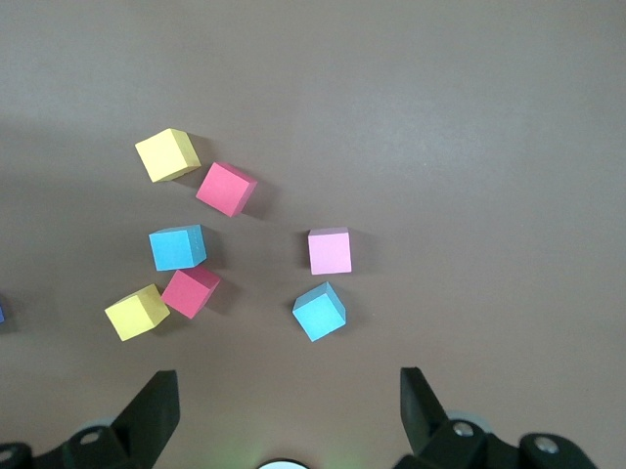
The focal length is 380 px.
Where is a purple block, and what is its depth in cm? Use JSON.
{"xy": [329, 243], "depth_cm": 55.5}
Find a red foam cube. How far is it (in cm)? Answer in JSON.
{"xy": [190, 288], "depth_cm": 58.7}
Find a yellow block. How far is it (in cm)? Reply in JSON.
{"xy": [168, 155], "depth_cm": 54.9}
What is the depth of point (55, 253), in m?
0.65
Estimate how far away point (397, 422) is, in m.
0.67
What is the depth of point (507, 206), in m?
0.59
